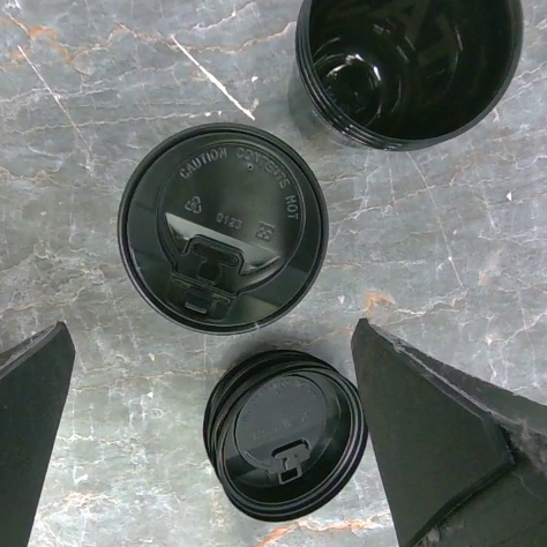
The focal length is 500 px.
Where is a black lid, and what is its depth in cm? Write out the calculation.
Position in the image: (224, 214)
Opposite edges: (119, 228), (327, 228)
Apparent size = 327 − 119 = 208 px
Real size ≈ 8.5 cm
Distance = focal length × real size / apparent size = 500 × 8.5 / 208 = 20.4 cm
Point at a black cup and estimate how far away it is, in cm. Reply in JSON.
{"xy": [407, 62], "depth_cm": 26.7}
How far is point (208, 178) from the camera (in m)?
0.20
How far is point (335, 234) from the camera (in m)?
0.31
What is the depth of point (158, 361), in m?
0.31
